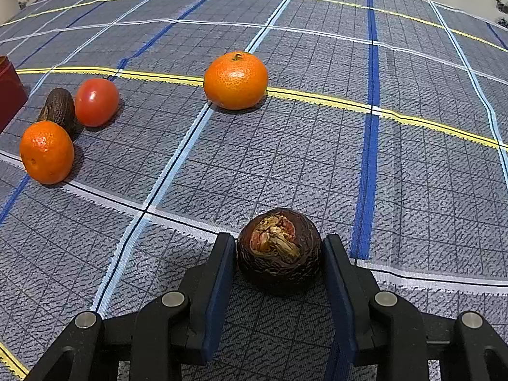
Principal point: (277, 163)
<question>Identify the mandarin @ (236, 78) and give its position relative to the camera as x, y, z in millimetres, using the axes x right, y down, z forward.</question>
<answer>(-23, -52, 167)</answer>
